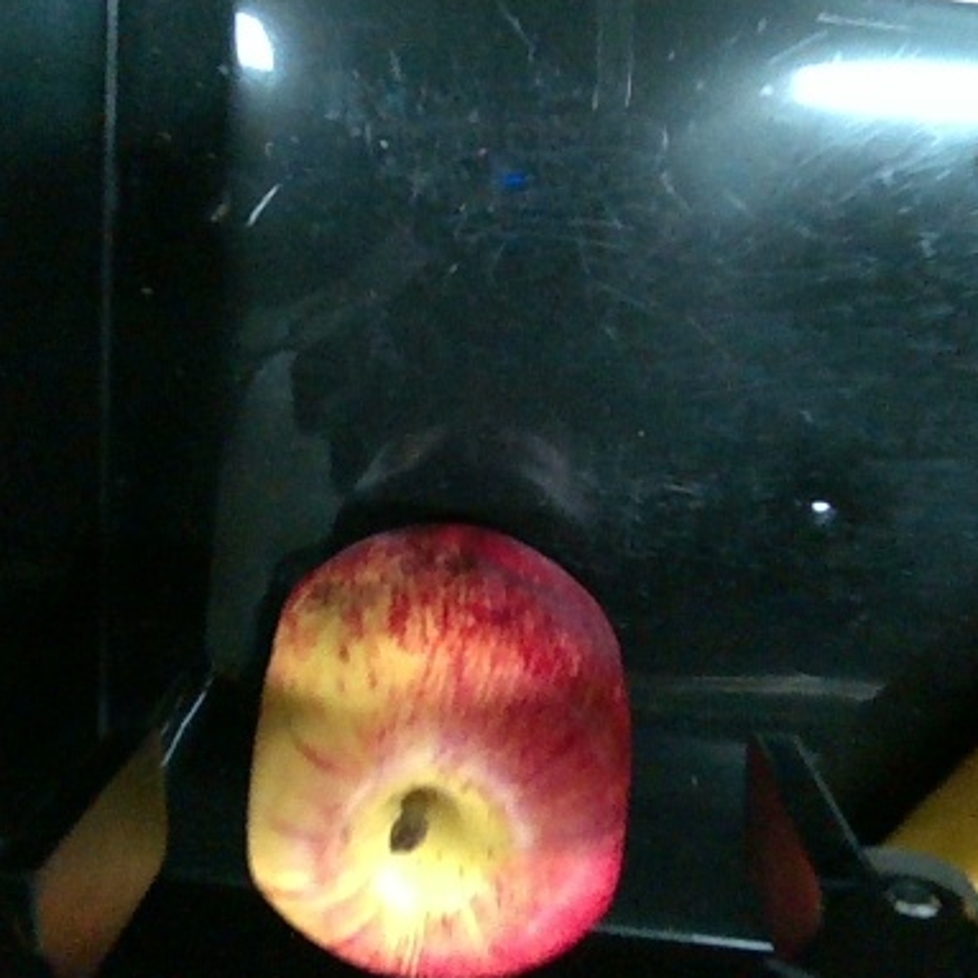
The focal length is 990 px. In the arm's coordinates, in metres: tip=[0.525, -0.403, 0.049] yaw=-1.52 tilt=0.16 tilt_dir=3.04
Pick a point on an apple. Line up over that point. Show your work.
Apple: at (443, 746)
Where the gripper would land: (454, 786)
Error right in the picture ≈ 0.000 m
Error up in the picture ≈ 0.016 m
Picture right, in the arm's axes = (cos(yaw), sin(yaw)) = (cos(-1.52), sin(-1.52)) = (0.051, -0.999)
Picture up, in the arm's axes = (-sin(yaw), cos(yaw)) = (0.999, 0.051)
Move = error right × picture right + error up × picture up = 0.000 × (0.051, -0.999) + 0.016 × (0.999, 0.051) = (0.016, 0.001) m
Target = tip + move = (0.525, -0.403) + (0.016, 0.001) = (0.541, -0.402) m
Length of the move = √(0.016² + 0.001²) = 0.016 m
Lined up before the move (within 0.02 m)? 0.016 < 0.02, so yes
